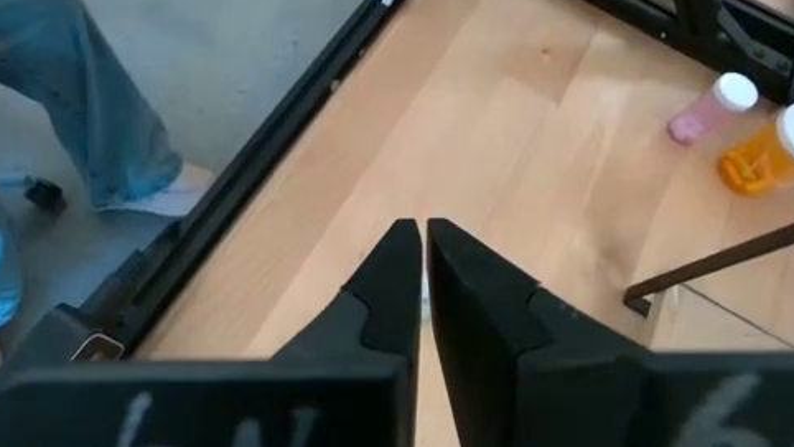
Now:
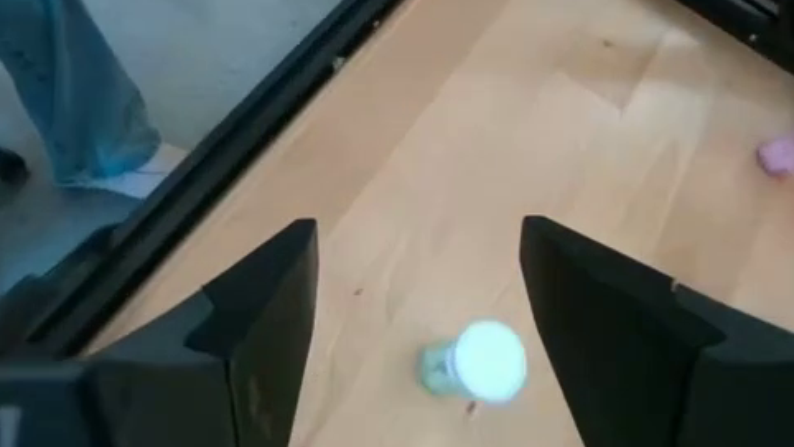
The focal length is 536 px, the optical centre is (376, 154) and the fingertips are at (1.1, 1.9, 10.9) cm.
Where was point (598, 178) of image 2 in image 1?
[540, 160]
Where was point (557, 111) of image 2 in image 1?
[507, 110]
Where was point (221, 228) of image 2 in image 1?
[253, 221]
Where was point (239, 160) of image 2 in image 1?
[267, 169]
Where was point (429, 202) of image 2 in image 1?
[408, 189]
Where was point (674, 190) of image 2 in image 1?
[600, 164]
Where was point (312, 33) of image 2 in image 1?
[313, 64]
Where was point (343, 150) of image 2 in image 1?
[341, 154]
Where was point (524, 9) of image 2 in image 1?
[477, 29]
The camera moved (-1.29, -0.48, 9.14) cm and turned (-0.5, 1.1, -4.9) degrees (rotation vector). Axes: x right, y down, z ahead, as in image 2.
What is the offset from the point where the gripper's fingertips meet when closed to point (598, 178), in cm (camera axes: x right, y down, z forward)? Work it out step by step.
Match in image 1: (540, 160)
Lens distortion: small
Corrected for the turn = (540, 160) rotated by (0.5, -1.1, 4.9) degrees = (528, 169)
Shift in x = 528 − 598 = -70 px
Pixels from centre = 528 − 376 = 152 px
Depth = (focal length × move right − pixels from centre × move ahead) / shift = (536 × (-1.29) − 152 × 9.14) / (-70) = (-691.44 − 1389.28) / (-70) = -2080.72 / (-70) = 29.7 cm
Right of the camera = (x − centre x) × depth / focal length = (598 − 376) × 29.7 / 536 = 12.3 cm
Down from the camera = (y − centre y) × depth / focal length = (178 − 154) × 29.7 / 536 = 1.3 cm
From the fingertips = (right, down, depth) − fingertips = (12.3, 1.3, 29.7) − (1.1, 1.9, 10.9) = (11.2, -0.6, 18.8) cm
Would the fingertips close on that exact spot? no
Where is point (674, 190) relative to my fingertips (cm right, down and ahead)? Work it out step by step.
Match in image 1: (600, 164)
Lens distortion: small
Corrected for the turn = (600, 164) rotated by (0.5, -1.1, 4.9) degrees = (587, 178)
Shift in x = 587 − 674 = -87 px
Pixels from centre = 587 − 376 = 211 px
Depth = (focal length × move right − pixels from centre × move ahead) / shift = (536 × (-1.29) − 211 × 9.14) / (-87) = (-691.44 − 1928.54) / (-87) = -2619.98 / (-87) = 30.1 cm
Right of the camera ≈ 16.9 cm
Down from the camera ≈ 2.0 cm
From the fingertips = (right, down, depth) − fingertips = (16.9, 2.0, 30.1) − (1.1, 1.9, 10.9) = (15.8, 0.1, 19.2) cm
Would the fingertips close on that exact spot? no
